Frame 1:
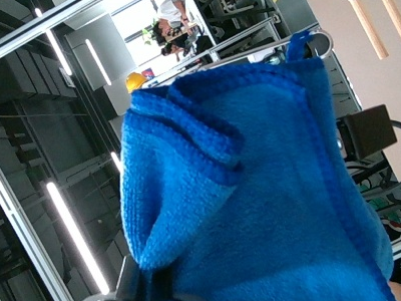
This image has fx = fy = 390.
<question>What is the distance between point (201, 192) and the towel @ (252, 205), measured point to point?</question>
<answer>Approximately 0.024 m.</answer>
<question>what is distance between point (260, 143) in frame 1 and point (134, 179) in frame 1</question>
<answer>~0.047 m</answer>
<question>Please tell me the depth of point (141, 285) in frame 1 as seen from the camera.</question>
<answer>Roughly 0.141 m from the viewpoint.</answer>
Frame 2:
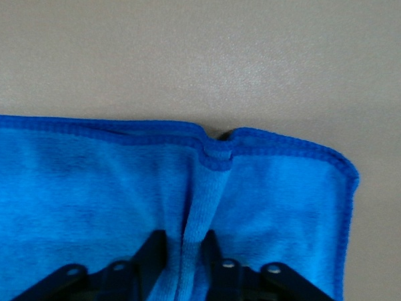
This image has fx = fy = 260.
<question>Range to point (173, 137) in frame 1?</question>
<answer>Somewhere near 0.130 m.</answer>
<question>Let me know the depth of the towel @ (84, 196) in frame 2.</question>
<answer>0.145 m, roughly.</answer>
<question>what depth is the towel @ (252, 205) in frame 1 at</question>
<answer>The camera is 0.143 m from the towel @ (252, 205) in frame 1.</answer>
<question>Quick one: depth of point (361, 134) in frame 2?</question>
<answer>I'd say 0.144 m.</answer>
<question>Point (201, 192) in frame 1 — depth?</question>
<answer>I'd say 0.129 m.</answer>
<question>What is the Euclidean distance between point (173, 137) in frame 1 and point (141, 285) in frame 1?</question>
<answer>It's about 0.056 m.</answer>
